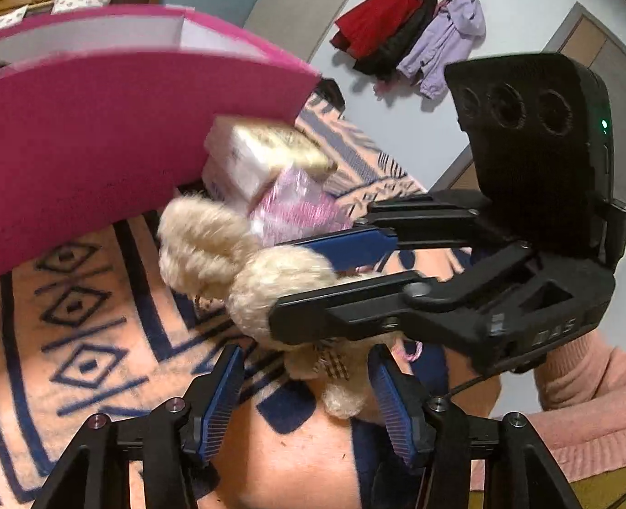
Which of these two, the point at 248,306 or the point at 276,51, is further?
the point at 276,51

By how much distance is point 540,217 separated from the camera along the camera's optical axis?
0.303ft

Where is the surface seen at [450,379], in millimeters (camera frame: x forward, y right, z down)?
(190, 111, 97)

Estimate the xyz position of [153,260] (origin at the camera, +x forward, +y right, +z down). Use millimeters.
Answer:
(141, -89, 2)

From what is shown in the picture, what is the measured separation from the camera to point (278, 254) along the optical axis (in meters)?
0.104

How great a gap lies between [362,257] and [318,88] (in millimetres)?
1527

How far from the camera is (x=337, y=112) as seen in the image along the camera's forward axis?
48.3 cm

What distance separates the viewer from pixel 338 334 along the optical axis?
94 millimetres

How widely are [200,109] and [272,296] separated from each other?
0.102m

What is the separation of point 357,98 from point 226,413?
168.0 centimetres

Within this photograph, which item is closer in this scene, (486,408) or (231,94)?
(231,94)

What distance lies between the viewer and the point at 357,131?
46.1 cm

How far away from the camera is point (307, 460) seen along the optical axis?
0.110 metres

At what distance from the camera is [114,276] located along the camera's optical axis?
12.2 centimetres

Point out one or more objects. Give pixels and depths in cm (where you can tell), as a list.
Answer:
- pink sleeve (602, 391)
- pink box (77, 148)
- bunny (214, 240): 9.7 cm

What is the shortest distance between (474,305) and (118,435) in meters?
0.120

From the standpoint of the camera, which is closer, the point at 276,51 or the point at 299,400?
the point at 299,400

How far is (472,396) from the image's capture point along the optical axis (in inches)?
7.52
